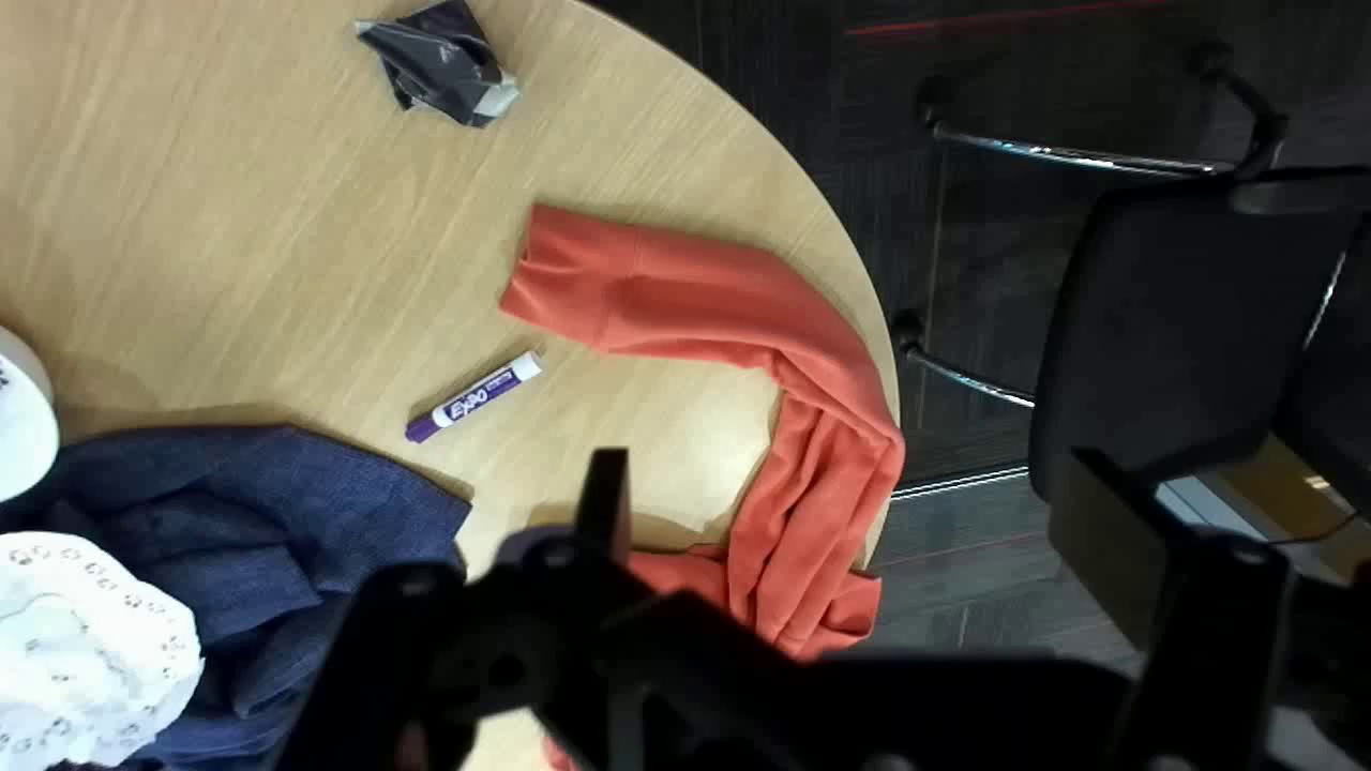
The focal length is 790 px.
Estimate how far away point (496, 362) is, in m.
0.602
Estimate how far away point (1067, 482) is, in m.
0.155
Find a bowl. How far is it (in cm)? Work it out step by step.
Location: (23, 428)
Edge pixels: (29, 346), (29, 488)
Size in the image = 488 - 346 = 142 px
Actual size ≈ 9.2 cm
Distance = focal length × actual size / size in the image = 790 × 9.2 / 142 = 51.2 cm
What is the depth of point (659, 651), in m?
0.088
